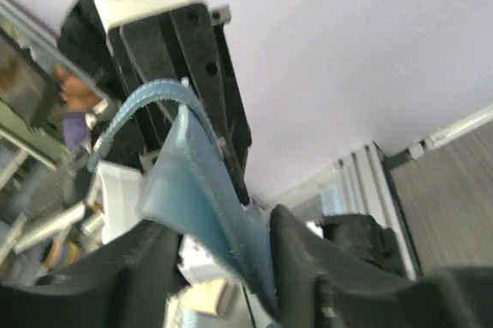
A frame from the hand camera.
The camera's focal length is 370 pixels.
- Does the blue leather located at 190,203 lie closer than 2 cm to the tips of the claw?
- no
